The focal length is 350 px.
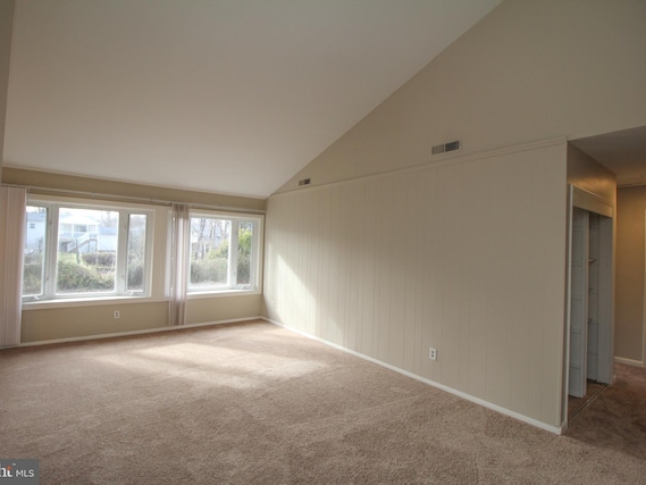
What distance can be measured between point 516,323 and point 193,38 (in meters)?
3.82

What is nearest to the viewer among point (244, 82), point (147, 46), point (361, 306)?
point (147, 46)

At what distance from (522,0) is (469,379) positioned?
137 inches

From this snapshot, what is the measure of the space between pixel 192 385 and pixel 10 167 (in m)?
3.66

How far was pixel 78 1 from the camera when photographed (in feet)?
8.71

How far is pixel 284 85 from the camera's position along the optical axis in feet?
12.8

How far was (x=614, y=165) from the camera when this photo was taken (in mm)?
3548

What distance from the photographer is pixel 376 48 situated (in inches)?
141

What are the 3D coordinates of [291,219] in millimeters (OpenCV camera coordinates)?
(-544, -388, 6040)

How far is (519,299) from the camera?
308cm

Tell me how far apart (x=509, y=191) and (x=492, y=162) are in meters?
0.32

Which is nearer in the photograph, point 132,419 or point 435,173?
point 132,419

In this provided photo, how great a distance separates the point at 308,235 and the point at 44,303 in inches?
146

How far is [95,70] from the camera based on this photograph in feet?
10.7

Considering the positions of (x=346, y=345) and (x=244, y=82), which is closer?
(x=244, y=82)

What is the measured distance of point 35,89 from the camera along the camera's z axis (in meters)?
3.34

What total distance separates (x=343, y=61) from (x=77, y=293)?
4.86m

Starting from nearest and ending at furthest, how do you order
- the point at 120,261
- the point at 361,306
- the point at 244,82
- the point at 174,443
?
the point at 174,443 → the point at 244,82 → the point at 361,306 → the point at 120,261

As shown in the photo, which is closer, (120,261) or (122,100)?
(122,100)

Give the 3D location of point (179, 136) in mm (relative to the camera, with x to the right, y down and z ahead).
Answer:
(-1809, -1335, 4461)

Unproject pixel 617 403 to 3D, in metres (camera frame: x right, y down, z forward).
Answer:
(2.82, 1.55, 3.37)

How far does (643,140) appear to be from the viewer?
2.79 metres

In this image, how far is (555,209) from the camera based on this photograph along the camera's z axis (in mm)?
2868
